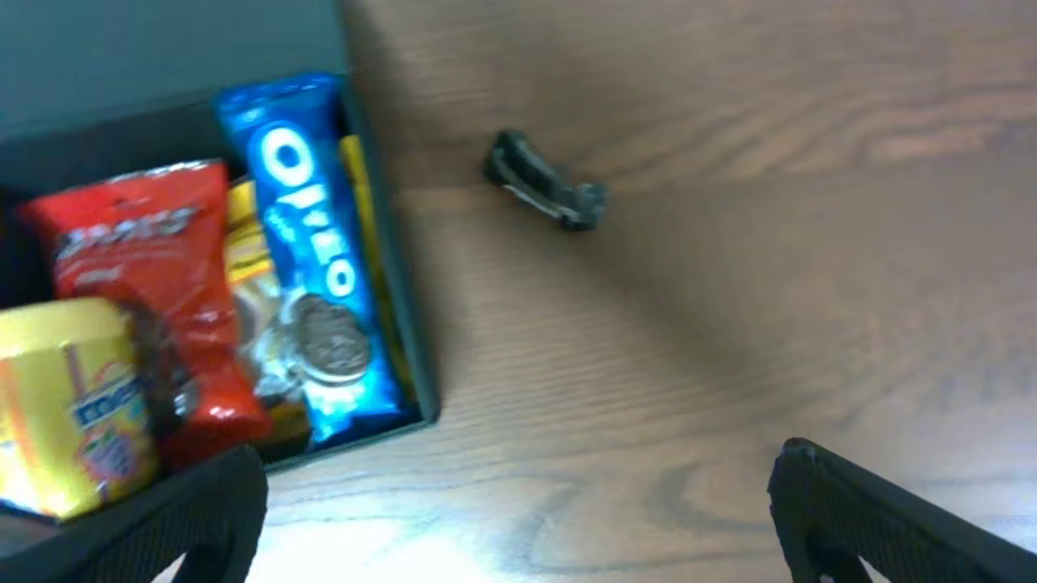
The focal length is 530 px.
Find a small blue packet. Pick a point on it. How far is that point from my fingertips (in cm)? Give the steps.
Where the fingertips would meet: pixel (512, 482), depth ≈ 9.5 cm
Small blue packet: pixel (321, 340), depth ≈ 23.6 cm
Ahead = object depth - fingertip depth = 23.6 - 9.5 = 14.1 cm
Right of the fingertips ≈ -8.6 cm
Down from the fingertips ≈ -1.1 cm
Distance = √(ahead² + right² + down²) = √(14.1² + (-8.6)² + (-1.1)²) = 16.6 cm
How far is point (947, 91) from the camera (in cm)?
40.0
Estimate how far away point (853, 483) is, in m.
0.07
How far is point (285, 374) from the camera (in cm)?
27.5
